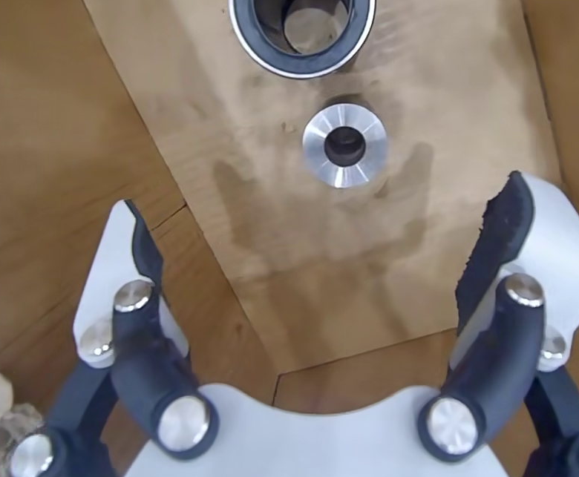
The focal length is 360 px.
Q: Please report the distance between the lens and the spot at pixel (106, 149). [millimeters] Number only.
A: 177
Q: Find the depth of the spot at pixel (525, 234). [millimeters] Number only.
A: 78
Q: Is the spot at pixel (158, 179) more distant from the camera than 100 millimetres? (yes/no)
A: Yes
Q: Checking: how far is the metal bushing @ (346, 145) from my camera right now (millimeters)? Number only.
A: 148
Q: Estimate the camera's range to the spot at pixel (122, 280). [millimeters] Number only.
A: 96
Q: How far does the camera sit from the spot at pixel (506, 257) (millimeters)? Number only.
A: 79
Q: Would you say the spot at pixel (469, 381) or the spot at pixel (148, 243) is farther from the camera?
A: spot at pixel (148, 243)
